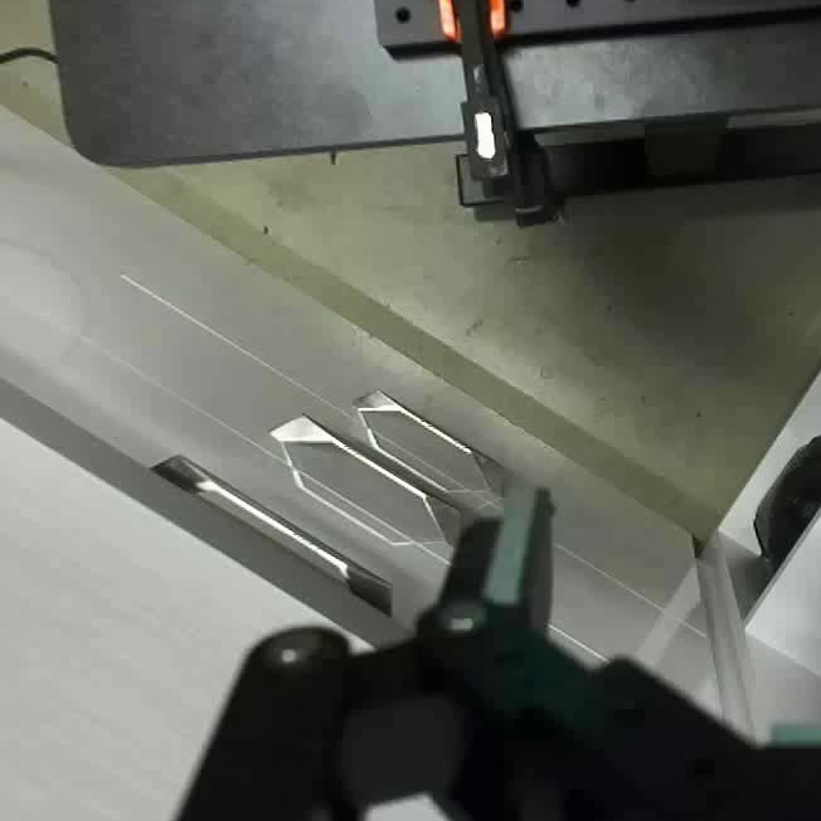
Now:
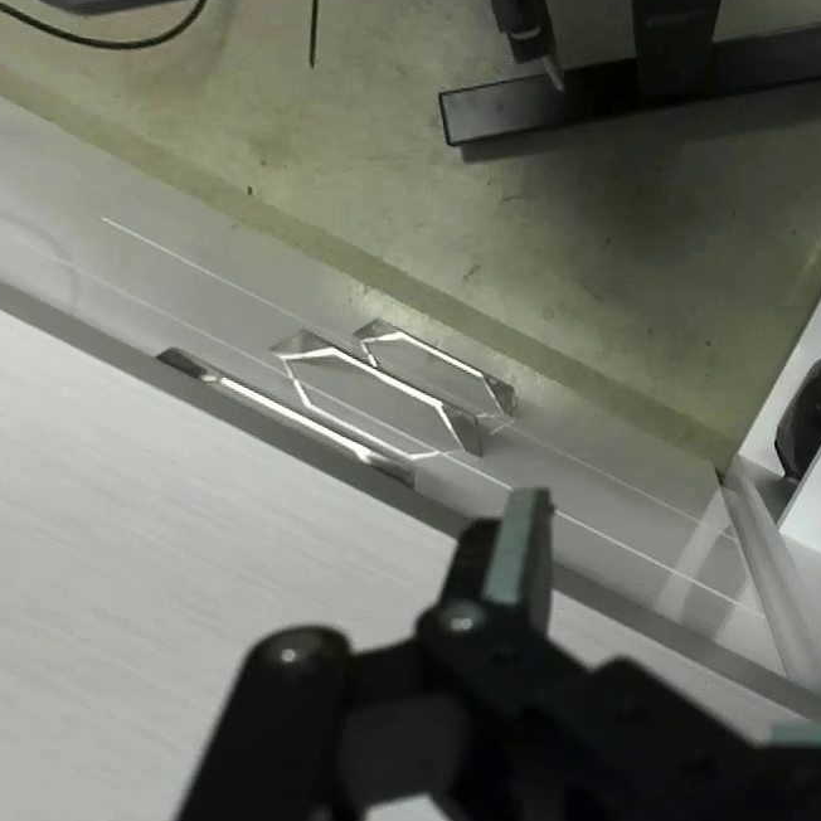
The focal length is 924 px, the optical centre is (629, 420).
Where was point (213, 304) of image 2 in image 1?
[217, 373]
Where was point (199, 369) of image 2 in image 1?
[196, 477]
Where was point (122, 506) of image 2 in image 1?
[110, 616]
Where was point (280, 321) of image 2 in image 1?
[282, 395]
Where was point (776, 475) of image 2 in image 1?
[753, 554]
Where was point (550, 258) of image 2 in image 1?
[552, 320]
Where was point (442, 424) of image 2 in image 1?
[425, 514]
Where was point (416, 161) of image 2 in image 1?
[430, 215]
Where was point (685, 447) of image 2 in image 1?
[667, 515]
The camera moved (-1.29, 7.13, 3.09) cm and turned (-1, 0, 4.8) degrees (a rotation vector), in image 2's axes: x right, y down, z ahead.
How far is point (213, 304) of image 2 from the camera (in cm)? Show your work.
Match in image 1: (217, 373)
Lens distortion: small
Without the rotation = (217, 373) rotated by (1, 0, -4.8) degrees = (214, 392)
Parallax in y = 392 - 304 = 88 px
Pixels from centre = 392 - 420 = -28 px
Depth = (focal length * move down - pixels from centre * move ahead) / parallax = (924 * 7.13 - (-28) * 3.09) / 88 = (6588.12 - (-86.52)) / 88 = 6674.64 / 88 = 75.8 cm
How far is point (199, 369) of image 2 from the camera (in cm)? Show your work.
Match in image 1: (196, 477)
Lens distortion: small
Without the rotation = (196, 477) rotated by (1, 0, -4.8) degrees = (202, 497)
Parallax in y = 497 - 369 = 128 px
Pixels from centre = 497 - 420 = 77 px
Depth = (focal length * move down - pixels from centre * move ahead) / parallax = (924 * 7.13 - 77 * 3.09) / 128 = (6588.12 - 237.93) / 128 = 6350.19 / 128 = 49.6 cm
